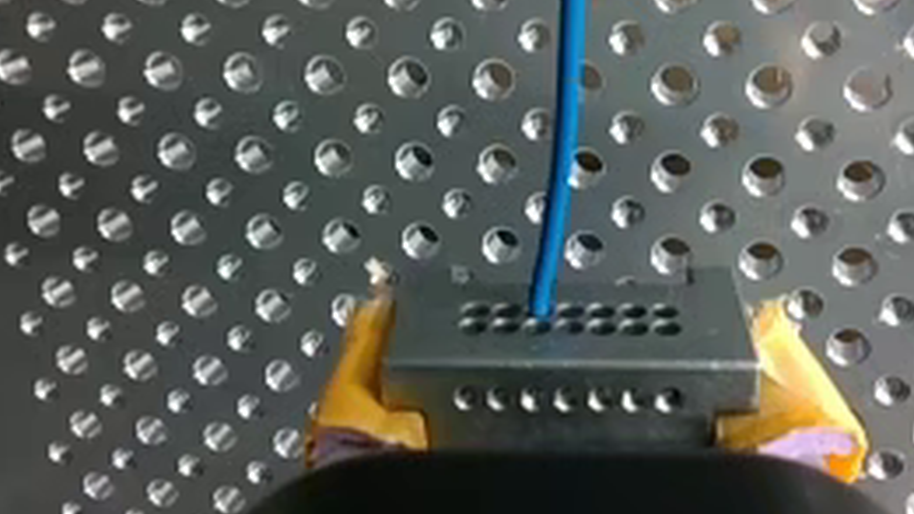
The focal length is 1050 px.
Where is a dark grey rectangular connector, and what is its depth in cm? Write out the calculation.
Position in the image: (614, 379)
Edges: (386, 358), (754, 358)
Apparent size = 754 − 386 = 368 px
Physical size ≈ 4.0 cm
Distance from the camera = focal length × physical size ÷ apparent size = 1050 × 4.0 ÷ 368 = 11.4 cm
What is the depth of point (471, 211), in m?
0.25
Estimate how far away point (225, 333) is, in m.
0.27
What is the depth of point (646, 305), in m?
0.12
